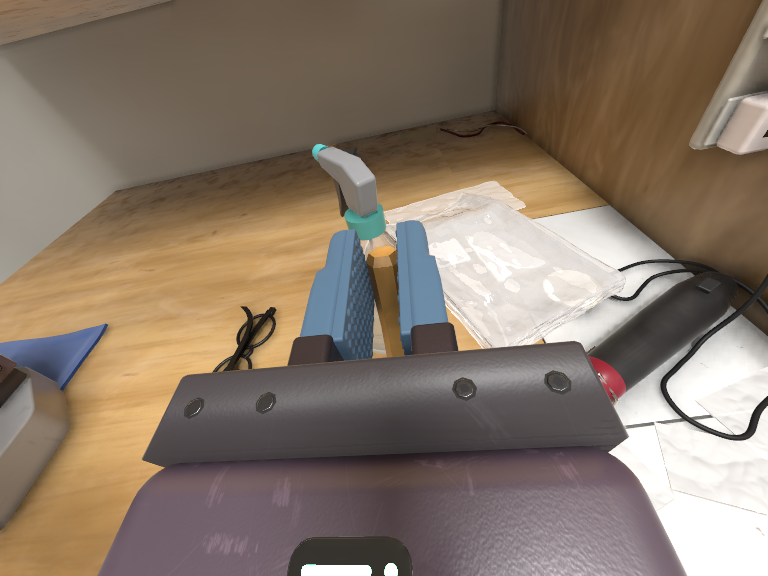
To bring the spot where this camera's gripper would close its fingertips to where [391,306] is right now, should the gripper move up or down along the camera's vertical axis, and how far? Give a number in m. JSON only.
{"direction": "down", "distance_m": 0.020}

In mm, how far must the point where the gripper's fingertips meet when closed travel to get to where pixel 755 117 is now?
343

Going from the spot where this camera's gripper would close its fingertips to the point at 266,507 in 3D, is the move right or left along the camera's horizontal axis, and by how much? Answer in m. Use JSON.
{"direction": "left", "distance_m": 0.021}

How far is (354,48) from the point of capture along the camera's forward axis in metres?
0.74

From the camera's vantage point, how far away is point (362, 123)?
33.73 inches

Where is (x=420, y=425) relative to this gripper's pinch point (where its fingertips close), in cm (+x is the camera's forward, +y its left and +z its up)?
(-7.3, -0.7, -3.9)

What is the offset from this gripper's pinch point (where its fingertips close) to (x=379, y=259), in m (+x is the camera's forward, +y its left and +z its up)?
(-0.007, 0.002, 0.000)

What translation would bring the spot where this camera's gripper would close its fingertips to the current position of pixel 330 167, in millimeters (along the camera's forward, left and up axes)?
(122, 45, 90)

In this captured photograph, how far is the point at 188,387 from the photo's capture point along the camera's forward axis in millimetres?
73

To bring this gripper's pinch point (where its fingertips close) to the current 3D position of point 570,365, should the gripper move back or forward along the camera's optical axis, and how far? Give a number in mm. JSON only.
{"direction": "back", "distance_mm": 71}

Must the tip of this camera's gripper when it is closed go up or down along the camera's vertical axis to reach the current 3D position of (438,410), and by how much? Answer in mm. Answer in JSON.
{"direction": "down", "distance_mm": 36}

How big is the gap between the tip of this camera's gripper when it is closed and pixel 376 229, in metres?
0.14

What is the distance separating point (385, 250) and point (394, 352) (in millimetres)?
52

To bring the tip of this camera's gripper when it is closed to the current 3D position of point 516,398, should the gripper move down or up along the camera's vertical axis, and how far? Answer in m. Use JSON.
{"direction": "down", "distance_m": 0.033}

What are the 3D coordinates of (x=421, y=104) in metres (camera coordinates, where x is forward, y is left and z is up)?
(0.833, -0.105, 0.512)

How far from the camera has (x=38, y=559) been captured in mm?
263

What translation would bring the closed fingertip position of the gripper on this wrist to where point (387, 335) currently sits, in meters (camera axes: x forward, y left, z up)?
(0.013, -0.002, -0.035)

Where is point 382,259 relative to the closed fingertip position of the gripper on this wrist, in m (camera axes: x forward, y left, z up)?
(-0.008, 0.001, 0.000)
